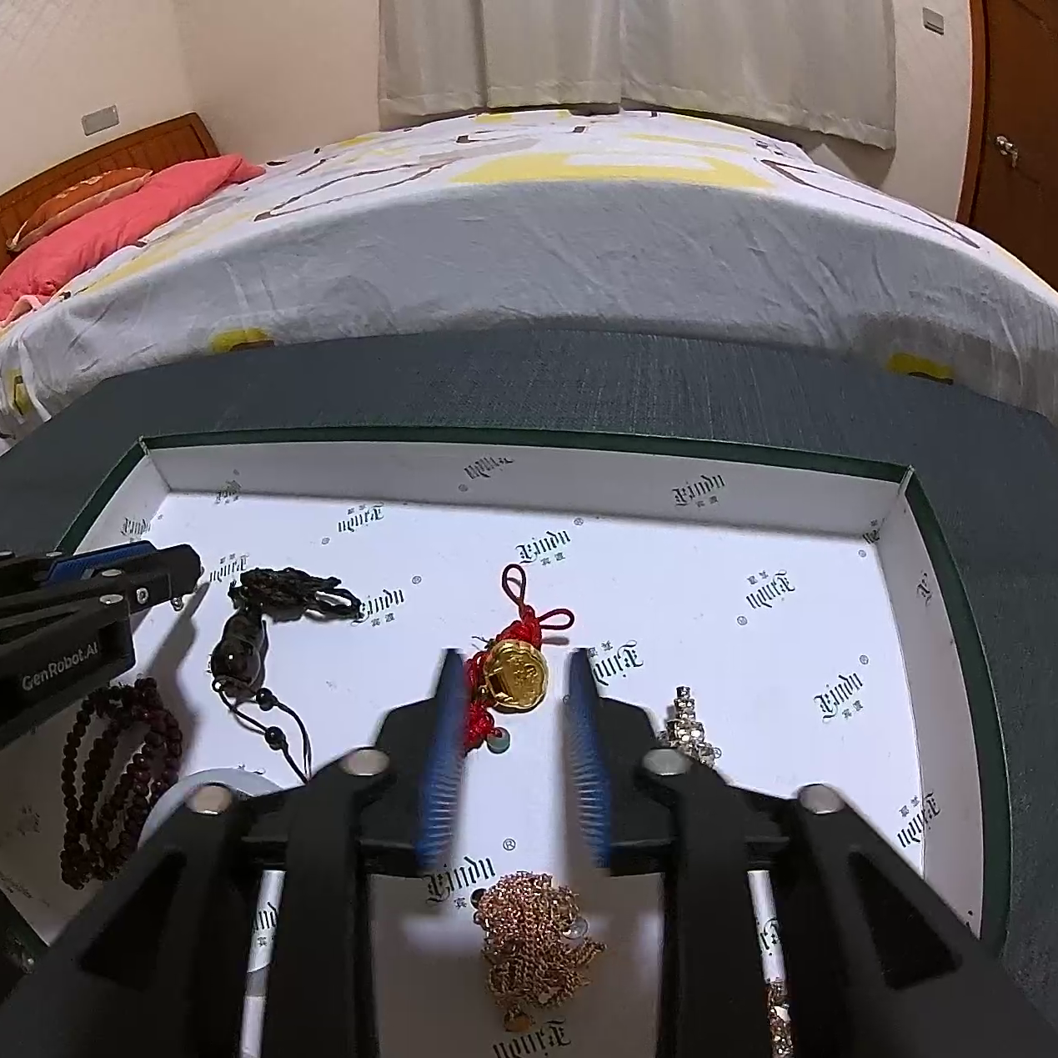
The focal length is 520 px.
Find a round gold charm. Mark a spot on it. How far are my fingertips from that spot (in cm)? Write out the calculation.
Where the fingertips would meet: at (521, 679), depth ≈ 12.9 cm
Round gold charm: at (514, 668), depth ≈ 13.4 cm
Forward = object depth - fingertip depth = 13.4 - 12.9 = 0.5 cm
Right of the fingertips ≈ -0.2 cm
Down from the fingertips ≈ -0.2 cm
Distance = sqrt(forward^2 + right^2 + down^2) = sqrt(0.5^2 + (-0.2)^2 + (-0.2)^2) = 0.6 cm
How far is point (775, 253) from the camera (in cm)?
27.7
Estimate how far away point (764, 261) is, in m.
0.282
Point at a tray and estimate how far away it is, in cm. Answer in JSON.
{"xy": [783, 584], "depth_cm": 15.5}
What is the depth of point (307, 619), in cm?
16.6
